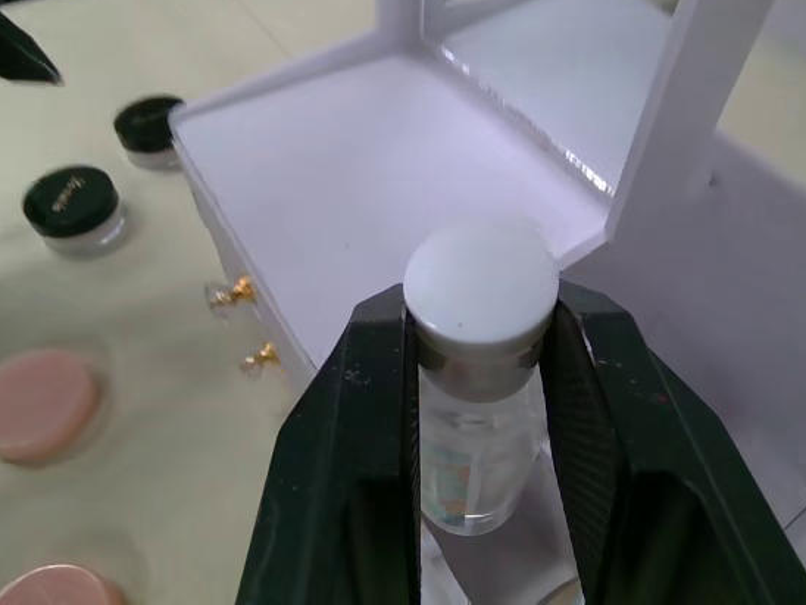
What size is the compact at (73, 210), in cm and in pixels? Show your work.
True size ~ 5.7 cm
Edge pixels: (54, 171), (94, 250)
Apparent size = sqrt((94 - 54)**2 + (250 - 171)**2) = 89 px
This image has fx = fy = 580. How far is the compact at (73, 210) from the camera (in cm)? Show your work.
Distance = focal length * true size / apparent size = 580 * 5.7 / 89 = 37.1 cm
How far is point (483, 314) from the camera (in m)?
0.083
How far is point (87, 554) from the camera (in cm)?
24.7
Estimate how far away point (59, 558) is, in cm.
24.5
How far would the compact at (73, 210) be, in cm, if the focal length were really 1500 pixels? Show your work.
Distance = focal length * true size / apparent size = 1500 * 5.7 / 89 = 96.1 cm
